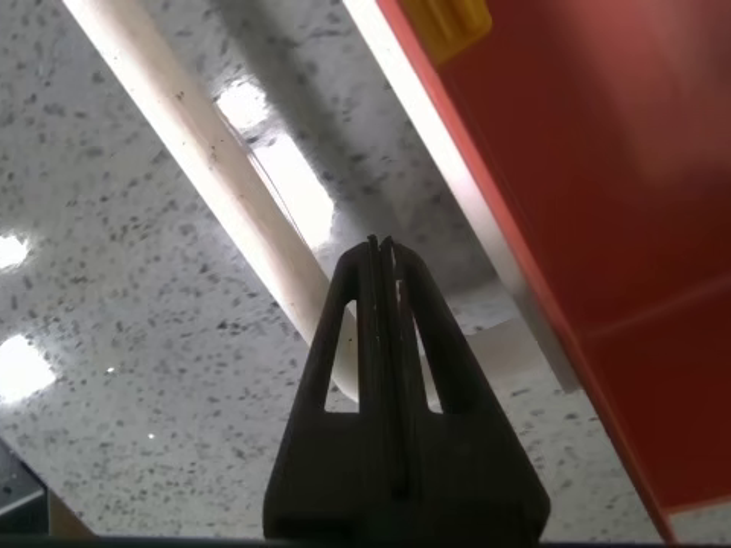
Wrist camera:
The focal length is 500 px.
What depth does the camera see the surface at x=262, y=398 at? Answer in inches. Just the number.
7.2
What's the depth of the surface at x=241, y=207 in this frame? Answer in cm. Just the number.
11.5
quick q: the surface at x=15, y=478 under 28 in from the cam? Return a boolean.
true
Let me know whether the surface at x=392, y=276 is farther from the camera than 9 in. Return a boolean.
false
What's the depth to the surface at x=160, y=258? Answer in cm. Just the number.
16.4
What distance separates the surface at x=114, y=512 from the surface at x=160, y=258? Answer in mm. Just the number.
142
